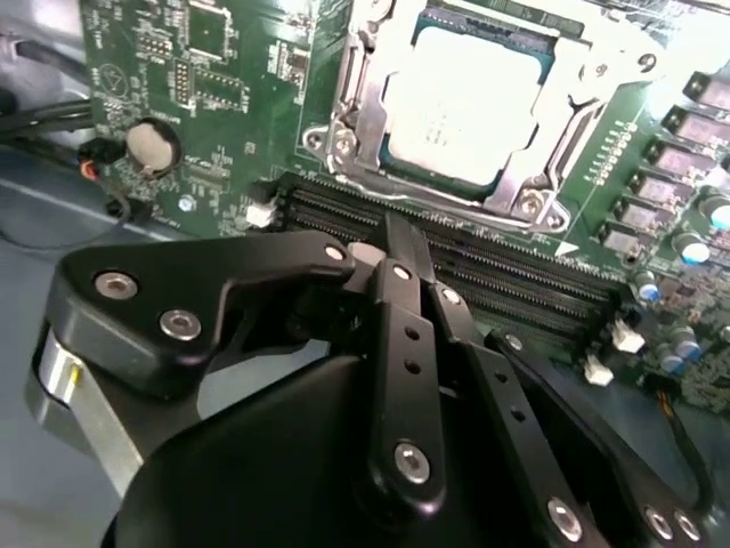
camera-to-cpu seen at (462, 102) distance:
5.7 inches
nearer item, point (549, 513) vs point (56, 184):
point (549, 513)
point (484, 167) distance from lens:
6.1 inches
